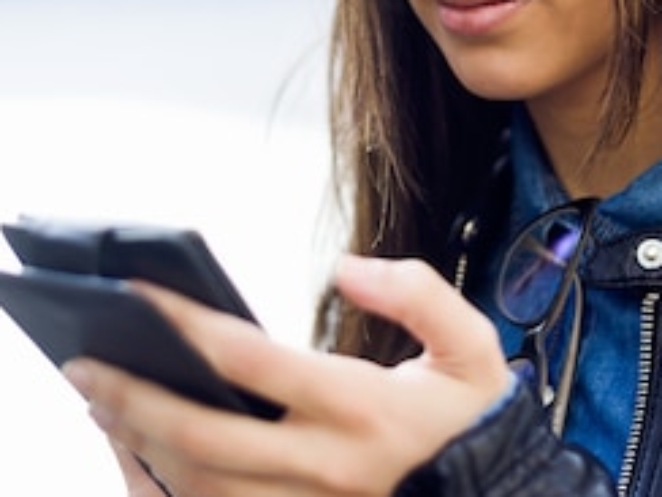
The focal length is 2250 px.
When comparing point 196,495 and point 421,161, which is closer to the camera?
point 196,495

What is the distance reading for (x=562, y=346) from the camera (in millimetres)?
1532

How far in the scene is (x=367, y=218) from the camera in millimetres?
1843

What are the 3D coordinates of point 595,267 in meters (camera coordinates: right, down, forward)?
(0.18, 0.01, 1.50)

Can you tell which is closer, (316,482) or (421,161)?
(316,482)

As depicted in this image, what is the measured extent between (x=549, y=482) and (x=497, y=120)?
0.66m

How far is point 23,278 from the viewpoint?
1175 millimetres

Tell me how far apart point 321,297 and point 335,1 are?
0.28 meters

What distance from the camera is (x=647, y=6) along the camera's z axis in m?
1.53

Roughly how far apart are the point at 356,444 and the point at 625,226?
0.41 meters

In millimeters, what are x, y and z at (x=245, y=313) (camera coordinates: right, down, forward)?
(-45, 34, 1200)

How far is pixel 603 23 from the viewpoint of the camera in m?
1.55

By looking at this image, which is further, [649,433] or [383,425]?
[649,433]

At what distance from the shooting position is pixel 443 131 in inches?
70.8

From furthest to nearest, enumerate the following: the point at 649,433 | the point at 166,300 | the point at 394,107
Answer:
the point at 394,107 → the point at 649,433 → the point at 166,300

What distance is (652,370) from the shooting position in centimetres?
144

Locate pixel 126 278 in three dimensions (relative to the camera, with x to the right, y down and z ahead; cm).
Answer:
(-11, 2, 118)

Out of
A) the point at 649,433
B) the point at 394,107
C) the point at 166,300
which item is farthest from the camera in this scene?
the point at 394,107

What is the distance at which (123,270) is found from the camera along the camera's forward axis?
118 cm

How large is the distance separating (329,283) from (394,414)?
0.75m

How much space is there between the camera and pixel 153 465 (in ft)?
4.28

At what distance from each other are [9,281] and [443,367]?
0.24 m

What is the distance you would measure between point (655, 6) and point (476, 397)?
47 cm
